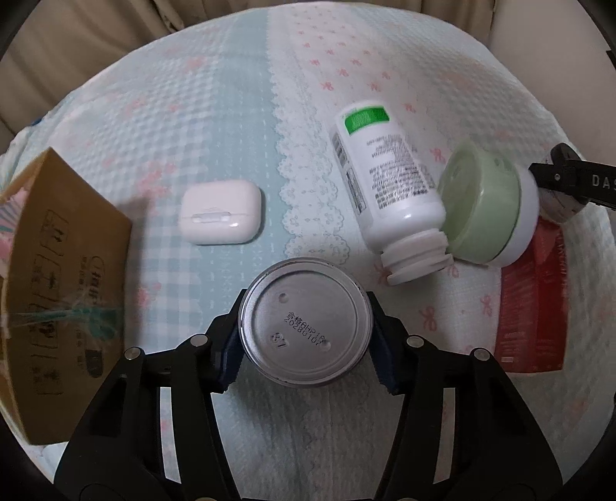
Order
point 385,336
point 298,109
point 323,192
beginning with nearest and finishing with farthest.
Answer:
point 385,336, point 323,192, point 298,109

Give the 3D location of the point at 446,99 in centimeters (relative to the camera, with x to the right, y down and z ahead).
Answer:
(14.4, -14.4, 18.5)

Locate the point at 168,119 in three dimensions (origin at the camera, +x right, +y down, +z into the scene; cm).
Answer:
(-14.9, -12.6, 19.7)

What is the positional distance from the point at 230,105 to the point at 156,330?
202 millimetres

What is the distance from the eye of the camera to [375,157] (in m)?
0.111

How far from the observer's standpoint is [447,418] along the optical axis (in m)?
0.094

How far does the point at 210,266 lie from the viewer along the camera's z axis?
0.449 ft

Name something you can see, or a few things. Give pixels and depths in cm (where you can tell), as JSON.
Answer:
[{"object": "toppled white bottle", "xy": [389, 193], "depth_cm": 10.6}, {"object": "open cardboard box", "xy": [66, 293]}, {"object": "silver tin", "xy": [306, 322], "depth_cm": 8.4}, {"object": "white earbud case", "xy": [220, 217], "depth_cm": 13.9}, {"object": "green-lidded jar", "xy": [487, 210], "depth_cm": 8.2}, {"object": "red box", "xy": [533, 308]}]

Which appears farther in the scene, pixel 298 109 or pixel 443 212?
pixel 298 109

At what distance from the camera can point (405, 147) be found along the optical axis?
0.373 feet

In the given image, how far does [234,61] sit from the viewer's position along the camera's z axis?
233 millimetres

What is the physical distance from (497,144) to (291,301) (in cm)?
23.4

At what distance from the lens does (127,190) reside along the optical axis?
165mm

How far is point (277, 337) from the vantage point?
3.20 inches

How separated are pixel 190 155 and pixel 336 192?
12.6 cm

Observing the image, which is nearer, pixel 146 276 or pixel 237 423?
pixel 237 423

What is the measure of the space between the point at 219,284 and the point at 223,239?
1.07 inches

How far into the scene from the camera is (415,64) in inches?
8.41
